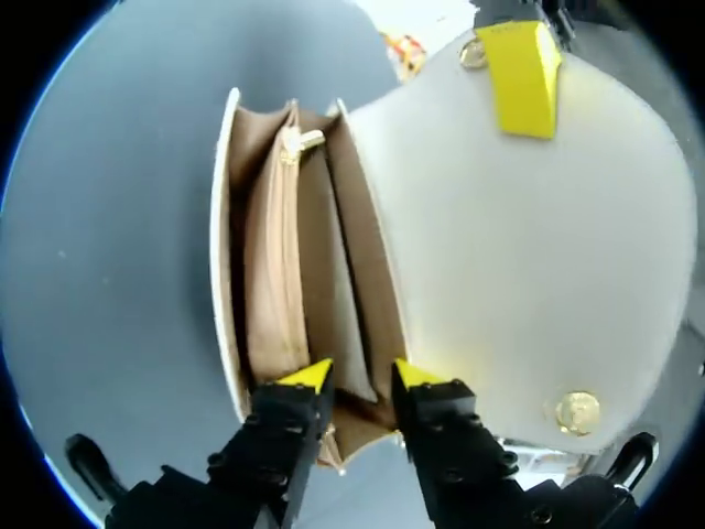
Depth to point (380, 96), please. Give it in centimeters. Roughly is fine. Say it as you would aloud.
thirty-six centimetres

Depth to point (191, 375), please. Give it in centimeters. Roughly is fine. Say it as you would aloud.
fourteen centimetres

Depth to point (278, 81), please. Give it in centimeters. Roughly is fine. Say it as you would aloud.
twenty-one centimetres

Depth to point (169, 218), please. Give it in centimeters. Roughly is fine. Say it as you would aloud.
fourteen centimetres

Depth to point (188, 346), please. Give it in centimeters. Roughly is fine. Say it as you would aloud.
fourteen centimetres

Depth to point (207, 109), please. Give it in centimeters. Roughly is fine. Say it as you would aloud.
fifteen centimetres

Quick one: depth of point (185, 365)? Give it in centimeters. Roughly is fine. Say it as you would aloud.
fourteen centimetres

